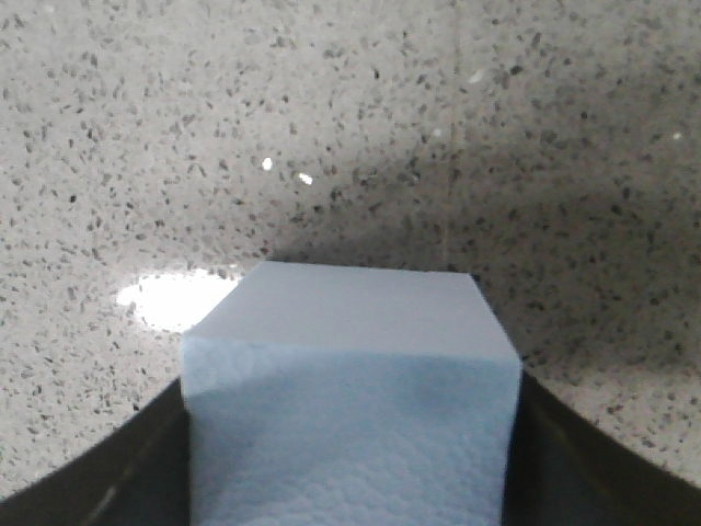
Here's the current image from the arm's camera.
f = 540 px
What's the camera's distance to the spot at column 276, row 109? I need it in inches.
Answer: 6
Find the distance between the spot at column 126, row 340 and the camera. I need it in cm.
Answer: 17
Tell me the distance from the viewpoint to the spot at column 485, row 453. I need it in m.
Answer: 0.09
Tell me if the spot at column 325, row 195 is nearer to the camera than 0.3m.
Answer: Yes
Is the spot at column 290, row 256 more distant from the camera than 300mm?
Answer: No
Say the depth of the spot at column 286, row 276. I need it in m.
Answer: 0.14
